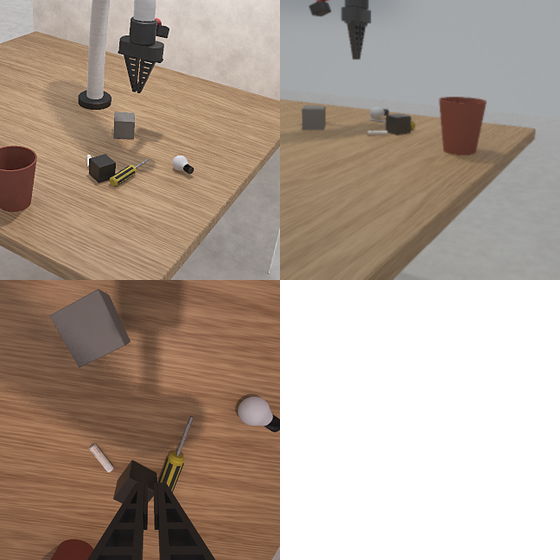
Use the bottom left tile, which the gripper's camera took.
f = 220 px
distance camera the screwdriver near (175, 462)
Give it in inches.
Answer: 11.0 in.
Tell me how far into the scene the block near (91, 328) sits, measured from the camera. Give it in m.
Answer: Estimated at 0.196 m.
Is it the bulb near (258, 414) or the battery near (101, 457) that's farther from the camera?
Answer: The battery, by depth.
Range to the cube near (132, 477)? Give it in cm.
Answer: The camera is 27.4 cm from the cube near (132, 477).
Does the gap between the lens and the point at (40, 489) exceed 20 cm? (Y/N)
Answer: Y
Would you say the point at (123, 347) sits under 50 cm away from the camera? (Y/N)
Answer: Y
